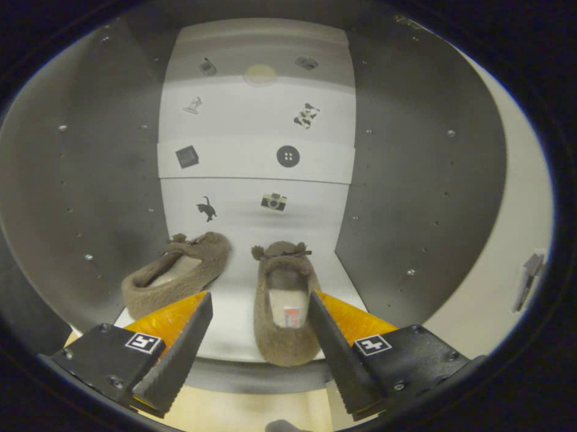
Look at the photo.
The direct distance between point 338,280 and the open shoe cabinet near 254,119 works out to 339 mm.
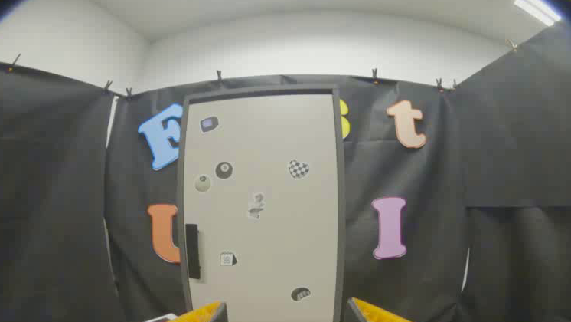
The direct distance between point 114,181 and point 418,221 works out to 1487 mm.
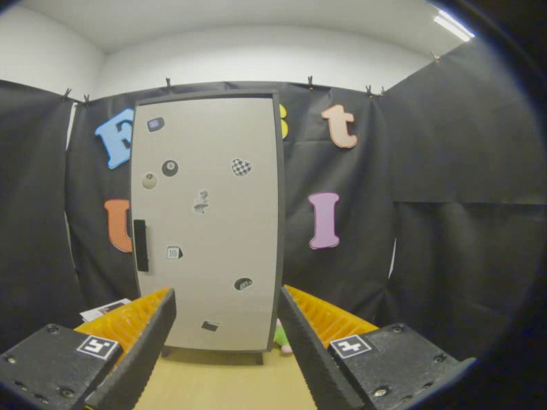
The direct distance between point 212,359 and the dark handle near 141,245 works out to 539 mm.
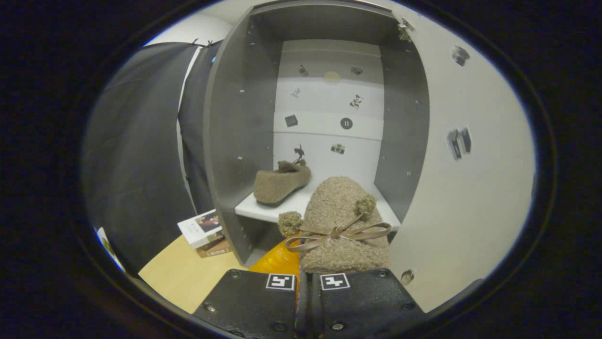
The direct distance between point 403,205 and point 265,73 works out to 503 mm.
